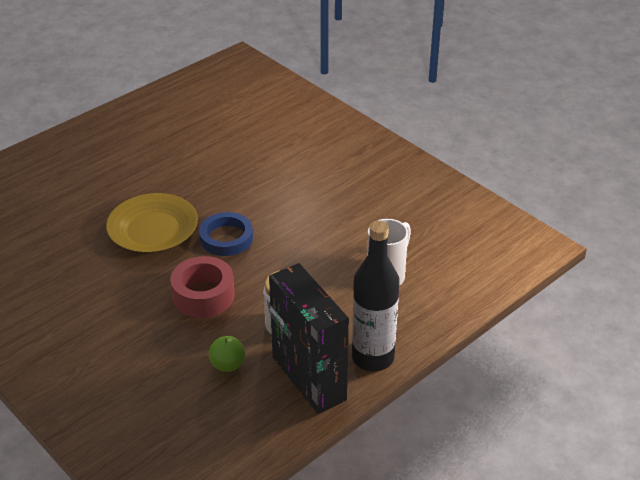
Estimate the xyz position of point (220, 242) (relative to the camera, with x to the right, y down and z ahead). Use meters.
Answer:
(-0.195, 0.005, 2.063)

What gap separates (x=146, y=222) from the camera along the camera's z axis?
7.021 ft

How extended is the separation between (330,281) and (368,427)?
2.122 feet

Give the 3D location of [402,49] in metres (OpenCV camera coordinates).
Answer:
(0.300, -0.692, 3.833)

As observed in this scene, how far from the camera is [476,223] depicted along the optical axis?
84.34 inches

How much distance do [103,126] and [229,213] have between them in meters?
0.46

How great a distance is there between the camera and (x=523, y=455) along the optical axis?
2.47 metres

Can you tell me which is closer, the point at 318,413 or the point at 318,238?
the point at 318,413

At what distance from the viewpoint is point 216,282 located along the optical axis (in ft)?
6.58

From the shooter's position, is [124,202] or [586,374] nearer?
[124,202]

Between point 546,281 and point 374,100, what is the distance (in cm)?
167.1

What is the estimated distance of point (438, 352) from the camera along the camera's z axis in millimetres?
1877

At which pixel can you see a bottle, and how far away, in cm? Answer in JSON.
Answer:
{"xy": [375, 304], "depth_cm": 173.5}

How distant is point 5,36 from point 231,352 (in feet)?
8.25

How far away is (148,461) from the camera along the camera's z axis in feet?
5.58

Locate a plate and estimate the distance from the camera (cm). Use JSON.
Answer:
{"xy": [152, 222], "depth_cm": 214.0}

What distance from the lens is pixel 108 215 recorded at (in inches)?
85.16

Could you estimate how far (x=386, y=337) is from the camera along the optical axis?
1.79 m

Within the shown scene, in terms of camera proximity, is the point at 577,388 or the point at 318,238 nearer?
the point at 318,238
